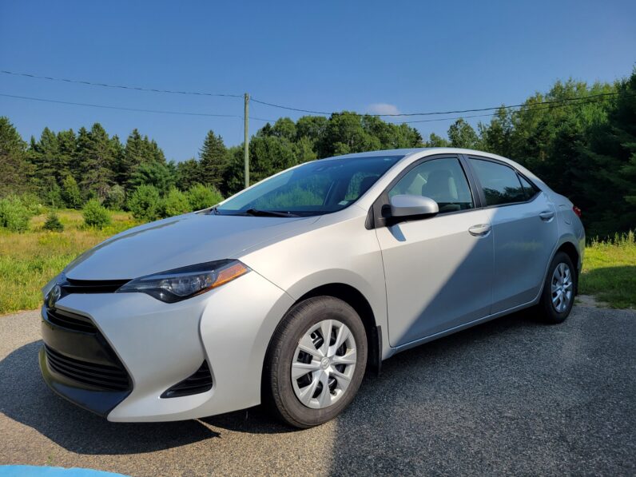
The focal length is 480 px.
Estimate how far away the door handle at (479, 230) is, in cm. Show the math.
Edge pixels: (468, 231), (491, 229)
Real size: about 14.4 cm
Apparent size = sqrt((491 - 468)^2 + (231 - 229)^2) = 23 px
Depth = focal length * real size / apparent size = 480 * 14.4 / 23 = 300.5 cm
